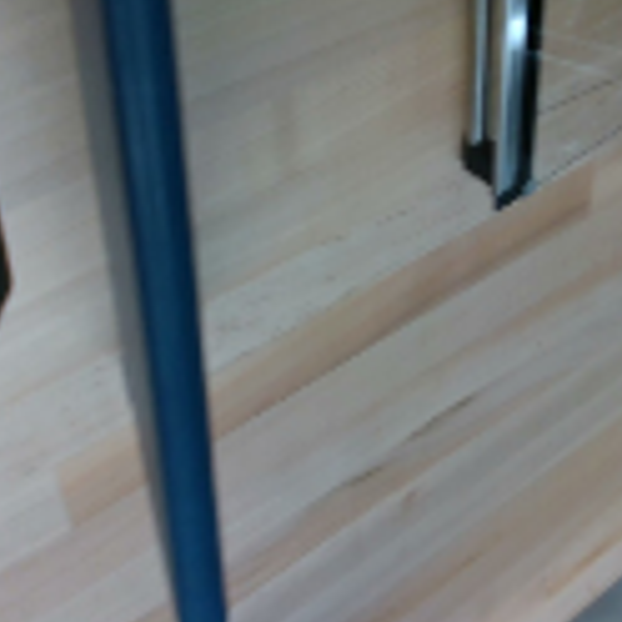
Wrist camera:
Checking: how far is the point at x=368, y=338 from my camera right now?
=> 42.1 centimeters
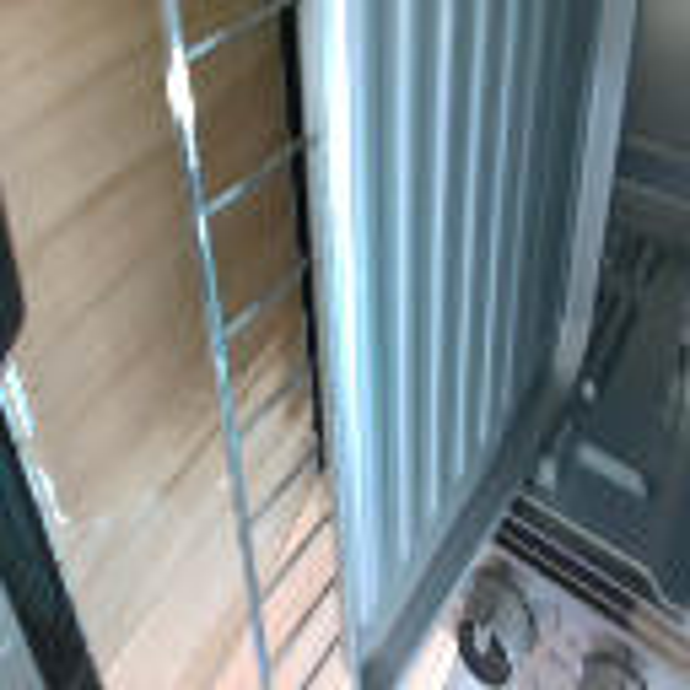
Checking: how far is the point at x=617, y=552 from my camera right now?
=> 29.7 centimeters
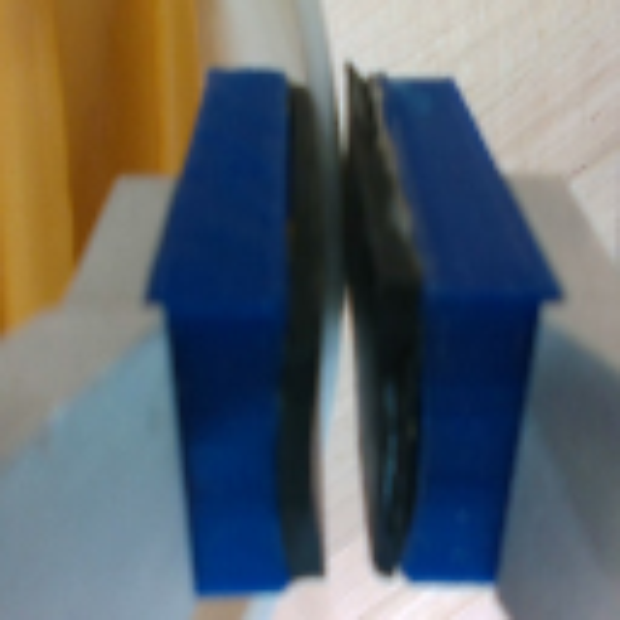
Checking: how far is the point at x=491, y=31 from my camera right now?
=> 17.6 centimeters
